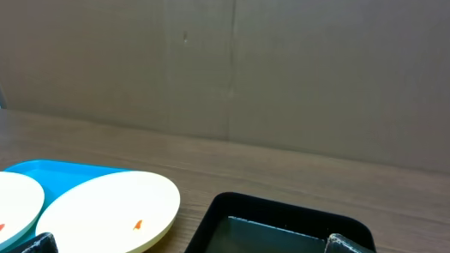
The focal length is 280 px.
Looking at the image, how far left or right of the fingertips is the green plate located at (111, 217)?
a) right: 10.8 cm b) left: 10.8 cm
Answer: b) left: 10.8 cm
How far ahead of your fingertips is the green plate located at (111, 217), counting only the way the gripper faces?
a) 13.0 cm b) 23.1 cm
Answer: b) 23.1 cm
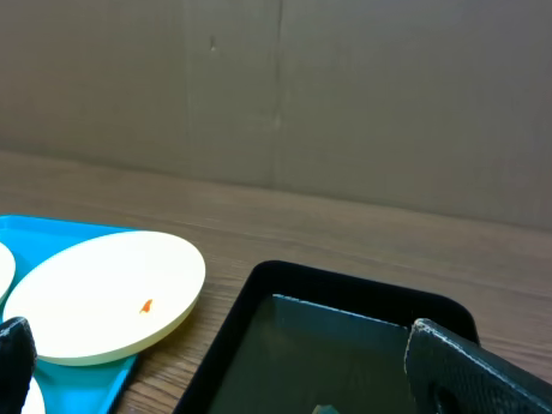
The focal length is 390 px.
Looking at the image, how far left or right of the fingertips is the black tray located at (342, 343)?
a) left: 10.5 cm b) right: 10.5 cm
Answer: b) right: 10.5 cm
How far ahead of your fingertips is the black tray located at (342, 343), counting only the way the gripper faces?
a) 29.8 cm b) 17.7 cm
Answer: b) 17.7 cm
